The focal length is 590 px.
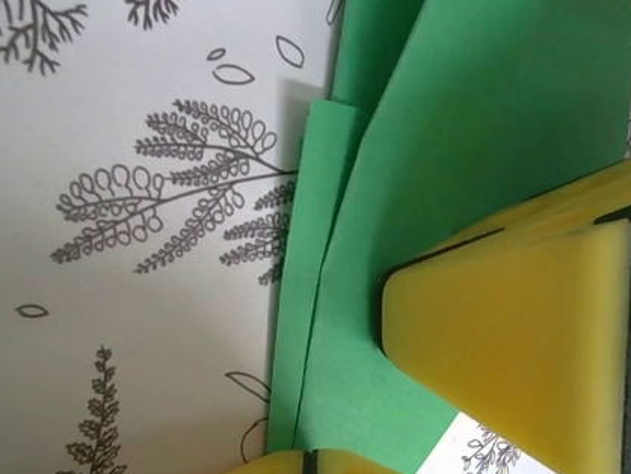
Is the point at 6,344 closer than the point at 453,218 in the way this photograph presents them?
Yes

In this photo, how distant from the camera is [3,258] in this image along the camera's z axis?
64mm

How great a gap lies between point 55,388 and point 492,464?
0.328 feet

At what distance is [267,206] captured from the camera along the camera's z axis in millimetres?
85

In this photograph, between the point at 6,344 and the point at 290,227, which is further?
the point at 290,227

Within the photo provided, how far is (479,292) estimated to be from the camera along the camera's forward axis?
0.266ft

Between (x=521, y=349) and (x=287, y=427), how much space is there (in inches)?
1.47

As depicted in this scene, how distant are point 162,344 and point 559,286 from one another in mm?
51

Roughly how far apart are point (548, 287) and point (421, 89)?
0.042 m

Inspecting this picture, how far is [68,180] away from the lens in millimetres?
68

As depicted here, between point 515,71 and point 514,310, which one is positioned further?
point 515,71

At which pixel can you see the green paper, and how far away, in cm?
(488, 127), 11.4 cm

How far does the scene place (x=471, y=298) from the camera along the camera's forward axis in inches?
3.23

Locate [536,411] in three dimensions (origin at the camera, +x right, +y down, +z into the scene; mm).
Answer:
(29, 23, 76)

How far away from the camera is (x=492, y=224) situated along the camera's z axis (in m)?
0.104

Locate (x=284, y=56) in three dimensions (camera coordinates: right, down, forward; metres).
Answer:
(-0.004, -0.026, 0.085)

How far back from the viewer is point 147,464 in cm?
7.7

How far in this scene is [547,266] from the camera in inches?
2.89
